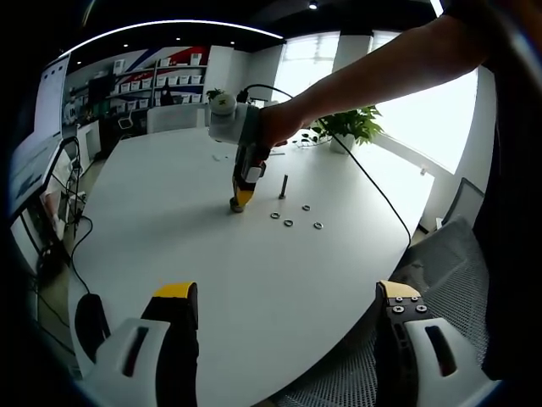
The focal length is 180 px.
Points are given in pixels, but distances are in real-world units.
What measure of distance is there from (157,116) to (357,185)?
1169 millimetres

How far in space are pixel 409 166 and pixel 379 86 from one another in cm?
158.1

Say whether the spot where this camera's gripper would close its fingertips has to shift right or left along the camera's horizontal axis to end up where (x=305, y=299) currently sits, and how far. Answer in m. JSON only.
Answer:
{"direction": "right", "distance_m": 0.030}

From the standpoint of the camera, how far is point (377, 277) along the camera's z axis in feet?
0.90

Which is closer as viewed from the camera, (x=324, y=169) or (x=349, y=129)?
(x=324, y=169)

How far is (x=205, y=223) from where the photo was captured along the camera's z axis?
31.6 cm

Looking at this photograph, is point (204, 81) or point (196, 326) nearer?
point (196, 326)

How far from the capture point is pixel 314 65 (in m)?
2.89

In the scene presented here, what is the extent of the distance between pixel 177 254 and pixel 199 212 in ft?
0.37

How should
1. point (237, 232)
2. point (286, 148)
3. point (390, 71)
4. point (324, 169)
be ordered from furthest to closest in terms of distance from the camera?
point (286, 148) → point (324, 169) → point (237, 232) → point (390, 71)

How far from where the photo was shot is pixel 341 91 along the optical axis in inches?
8.38

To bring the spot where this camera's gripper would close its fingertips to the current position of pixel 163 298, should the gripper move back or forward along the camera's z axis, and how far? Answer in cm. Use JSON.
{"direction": "back", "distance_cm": 4.0}

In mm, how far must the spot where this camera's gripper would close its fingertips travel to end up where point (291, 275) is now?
152

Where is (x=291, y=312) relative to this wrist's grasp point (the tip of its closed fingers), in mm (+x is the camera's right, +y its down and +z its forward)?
(10, 80, 93)

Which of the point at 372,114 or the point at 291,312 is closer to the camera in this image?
the point at 291,312

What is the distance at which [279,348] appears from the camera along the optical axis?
0.16m

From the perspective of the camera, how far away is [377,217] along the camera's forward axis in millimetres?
451

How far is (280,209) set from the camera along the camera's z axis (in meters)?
0.40

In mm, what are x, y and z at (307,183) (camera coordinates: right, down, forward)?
(81, -72, 538)

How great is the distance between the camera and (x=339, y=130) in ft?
2.90

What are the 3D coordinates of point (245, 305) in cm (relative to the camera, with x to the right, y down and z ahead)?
(-4.7, 12.8, 20.5)

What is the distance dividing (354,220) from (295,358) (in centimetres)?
34.0

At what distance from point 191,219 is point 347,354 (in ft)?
1.13

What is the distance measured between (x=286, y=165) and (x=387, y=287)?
579 mm

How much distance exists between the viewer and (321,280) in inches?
10.20

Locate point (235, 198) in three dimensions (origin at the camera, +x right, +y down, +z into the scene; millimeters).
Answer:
(-91, -17, 352)

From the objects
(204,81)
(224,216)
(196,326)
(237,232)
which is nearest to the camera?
(196,326)
